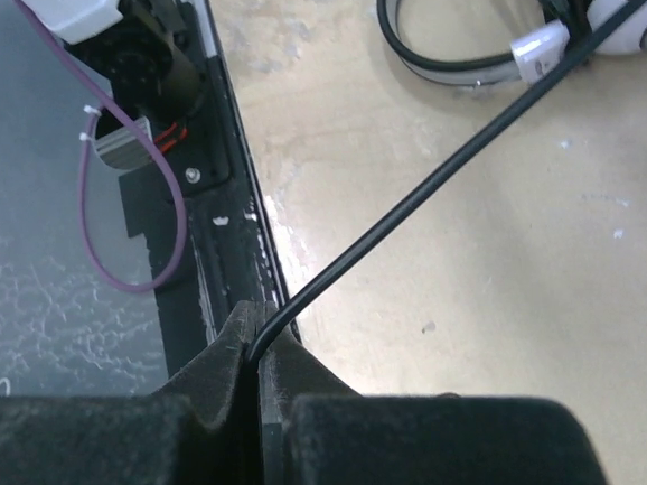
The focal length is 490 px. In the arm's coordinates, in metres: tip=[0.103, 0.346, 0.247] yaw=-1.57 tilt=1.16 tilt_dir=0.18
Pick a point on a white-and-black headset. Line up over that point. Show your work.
White-and-black headset: at (579, 10)
Where the gripper would land: (382, 347)
Offset right in the picture: about 0.140 m
Offset up in the picture: about 0.191 m
Picture right, in the arm's axes = (cos(yaw), sin(yaw)) = (cos(-1.57), sin(-1.57)) = (0.001, -1.000)
Picture up, in the arm's axes = (-sin(yaw), cos(yaw)) = (1.000, 0.001)
Move = offset right * picture right + offset up * picture up = 0.140 * (0.001, -1.000) + 0.191 * (1.000, 0.001) = (0.191, -0.140) m
Goal = tip + move = (0.103, 0.346) + (0.191, -0.140) = (0.294, 0.206) m
Distance to move = sqrt(0.191^2 + (-0.140)^2) = 0.237 m
Lined up before the move (within 0.02 m)? 0.237 >= 0.02, so no
